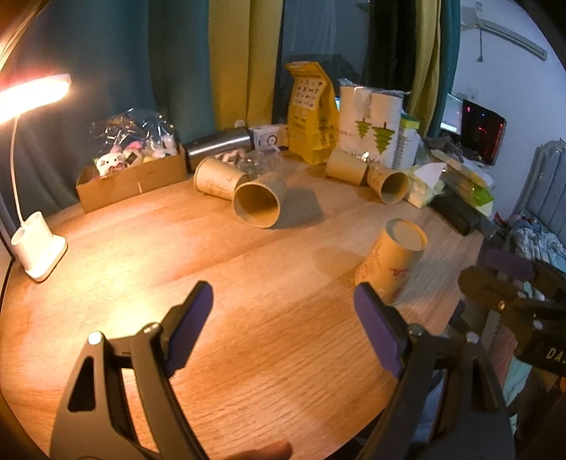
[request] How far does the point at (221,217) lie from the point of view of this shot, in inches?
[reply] 13.5 in.
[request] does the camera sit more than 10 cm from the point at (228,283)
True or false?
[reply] True.
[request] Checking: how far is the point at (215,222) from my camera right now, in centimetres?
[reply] 33.3 cm.
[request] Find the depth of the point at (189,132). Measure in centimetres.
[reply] 45.1 cm.
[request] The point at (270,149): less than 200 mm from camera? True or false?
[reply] False.
